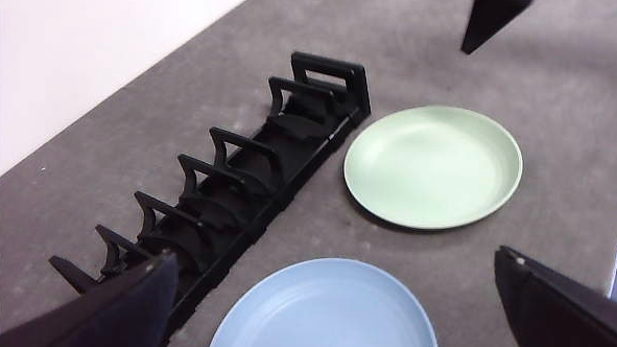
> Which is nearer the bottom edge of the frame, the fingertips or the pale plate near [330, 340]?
the pale plate near [330, 340]
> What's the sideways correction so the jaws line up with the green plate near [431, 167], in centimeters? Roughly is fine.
11 to the right
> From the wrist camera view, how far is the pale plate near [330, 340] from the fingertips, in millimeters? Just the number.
321
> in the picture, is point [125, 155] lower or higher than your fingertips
higher
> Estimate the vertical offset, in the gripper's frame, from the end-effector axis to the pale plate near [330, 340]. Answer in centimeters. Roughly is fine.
22 down
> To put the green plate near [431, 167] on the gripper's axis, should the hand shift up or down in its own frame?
down
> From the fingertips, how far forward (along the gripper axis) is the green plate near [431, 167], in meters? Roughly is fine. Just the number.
0.42
